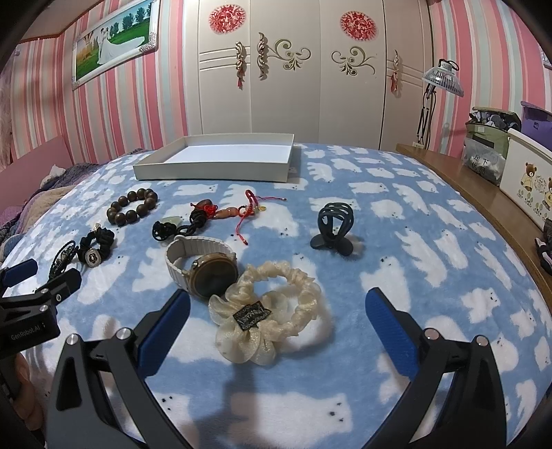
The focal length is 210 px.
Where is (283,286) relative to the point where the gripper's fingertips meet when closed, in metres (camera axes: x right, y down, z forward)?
(0.005, 0.017, 0.055)

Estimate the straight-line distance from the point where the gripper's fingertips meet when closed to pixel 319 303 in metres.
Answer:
0.060

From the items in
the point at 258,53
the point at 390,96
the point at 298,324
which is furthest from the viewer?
the point at 390,96

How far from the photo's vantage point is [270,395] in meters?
0.106

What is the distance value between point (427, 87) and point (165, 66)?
6.755 feet

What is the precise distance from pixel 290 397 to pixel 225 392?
43 mm

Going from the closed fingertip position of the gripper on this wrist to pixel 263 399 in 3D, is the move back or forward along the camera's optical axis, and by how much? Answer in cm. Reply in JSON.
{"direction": "back", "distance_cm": 2.5}

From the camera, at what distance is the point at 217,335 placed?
129 mm

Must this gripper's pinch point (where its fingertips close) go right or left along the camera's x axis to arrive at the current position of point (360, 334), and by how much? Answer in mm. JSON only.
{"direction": "right", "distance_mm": 65}

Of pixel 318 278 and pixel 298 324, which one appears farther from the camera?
pixel 318 278

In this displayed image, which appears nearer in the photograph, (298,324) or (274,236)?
(298,324)

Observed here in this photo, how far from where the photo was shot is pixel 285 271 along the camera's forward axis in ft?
0.553

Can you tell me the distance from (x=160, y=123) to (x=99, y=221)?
190.6 cm

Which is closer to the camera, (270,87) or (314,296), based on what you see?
(314,296)

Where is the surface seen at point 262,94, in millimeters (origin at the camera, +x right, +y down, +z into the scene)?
(-85, -765, 1061)

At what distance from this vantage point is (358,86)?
3.263 feet

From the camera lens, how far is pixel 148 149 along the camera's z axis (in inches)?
71.12

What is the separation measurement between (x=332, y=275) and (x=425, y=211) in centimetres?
22.7

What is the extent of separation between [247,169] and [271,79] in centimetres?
99.1

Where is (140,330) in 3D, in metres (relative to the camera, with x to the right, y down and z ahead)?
(-0.055, 0.042, 0.065)

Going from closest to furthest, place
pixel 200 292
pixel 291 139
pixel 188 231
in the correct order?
1. pixel 200 292
2. pixel 188 231
3. pixel 291 139

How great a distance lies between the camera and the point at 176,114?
1624 mm

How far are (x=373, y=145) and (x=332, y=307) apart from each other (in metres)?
1.319

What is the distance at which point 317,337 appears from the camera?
144 millimetres

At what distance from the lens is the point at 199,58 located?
2.981 ft

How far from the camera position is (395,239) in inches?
9.29

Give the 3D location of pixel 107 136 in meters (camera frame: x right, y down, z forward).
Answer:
(-1.904, -1.008, 1.655)
